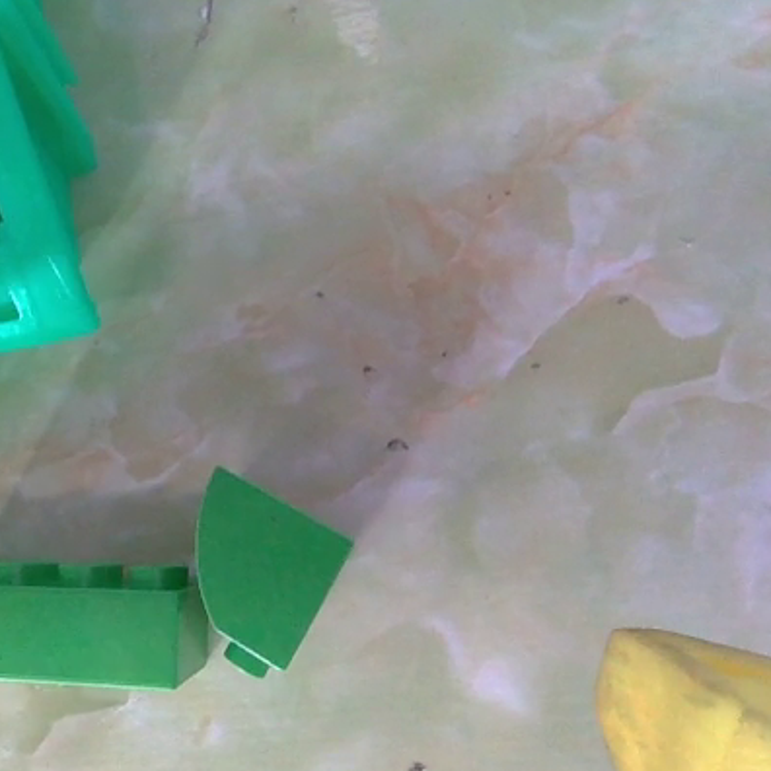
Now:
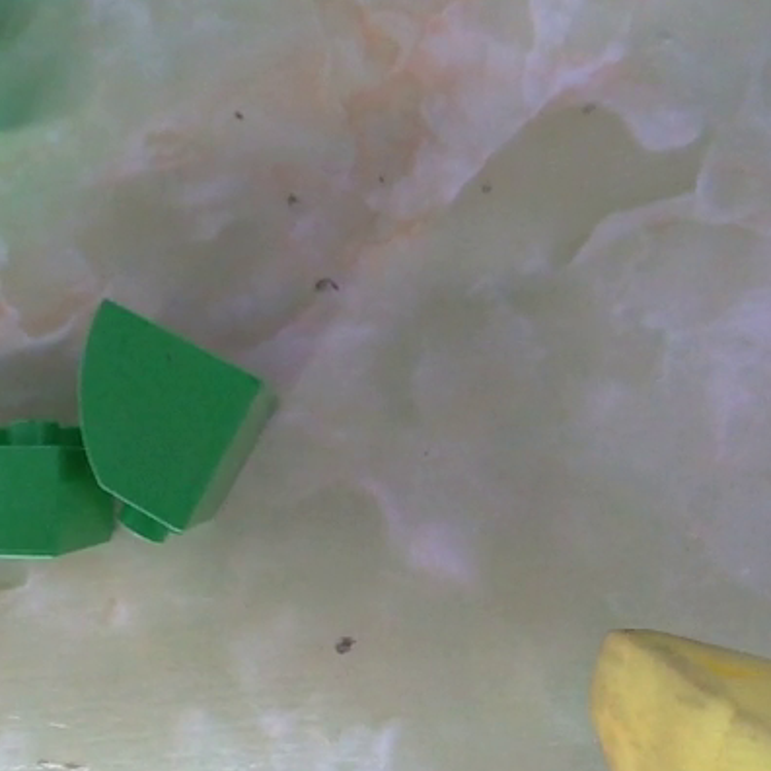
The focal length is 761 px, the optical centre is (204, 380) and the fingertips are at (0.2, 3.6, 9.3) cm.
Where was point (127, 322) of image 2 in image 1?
[239, 488]
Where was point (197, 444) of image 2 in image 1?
[298, 596]
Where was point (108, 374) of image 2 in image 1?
[222, 535]
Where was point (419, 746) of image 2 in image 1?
out of view
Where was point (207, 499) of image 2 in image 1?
[303, 641]
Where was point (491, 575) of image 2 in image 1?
[548, 708]
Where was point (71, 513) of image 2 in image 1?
[185, 650]
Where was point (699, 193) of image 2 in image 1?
[721, 375]
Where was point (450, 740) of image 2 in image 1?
out of view
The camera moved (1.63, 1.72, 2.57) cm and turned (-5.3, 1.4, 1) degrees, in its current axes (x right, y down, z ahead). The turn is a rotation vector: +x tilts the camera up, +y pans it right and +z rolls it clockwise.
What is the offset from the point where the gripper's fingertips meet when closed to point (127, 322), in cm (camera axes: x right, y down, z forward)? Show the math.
Same point in image 1: (239, 488)
Lens distortion: small
With the camera's turn undone = (239, 488) rotated by (5.3, -1.4, -1) degrees = (221, 416)
Parallax in x = 221 - 127 = 94 px
Pixels from centre = 221 - 204 = 17 px
Depth = (focal length * move right - pixels from centre * move ahead) / parallax = (761 * 1.63 - 17 * 2.57) / 94 = (1240.43 - 43.69) / 94 = 1196.74 / 94 = 12.7 cm
Right of the camera = (x - centre x) * depth / focal length = (127 - 204) * 12.7 / 761 = -1.3 cm
Down from the camera = (y - centre y) * depth / focal length = (322 - 380) * 12.7 / 761 = -1.0 cm
Offset = (right, down, depth) - fingertips = (-1.3, -1.0, 12.7) - (0.2, 3.6, 9.3) = (-1.5, -4.6, 3.4) cm
Would the fingertips close on that exact spot? no
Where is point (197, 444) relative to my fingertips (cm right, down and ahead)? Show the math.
Same point in image 1: (298, 596)
Lens distortion: small
With the camera's turn undone = (298, 596) rotated by (5.3, -1.4, -1) degrees = (280, 520)
Parallax in x = 280 - 197 = 83 px
Pixels from centre = 280 - 204 = 76 px
Depth = (focal length * move right - pixels from centre * move ahead) / parallax = (761 * 1.63 - 76 * 2.57) / 83 = (1240.43 - 195.32) / 83 = 1045.11 / 83 = 12.6 cm
Right of the camera = (x - centre x) * depth / focal length = (197 - 204) * 12.6 / 761 = -0.1 cm
Down from the camera = (y - centre y) * depth / focal length = (444 - 380) * 12.6 / 761 = 1.1 cm
Offset = (right, down, depth) - fingertips = (-0.1, 1.1, 12.6) - (0.2, 3.6, 9.3) = (-0.3, -2.5, 3.3) cm
Would the fingertips close on that exact spot? no
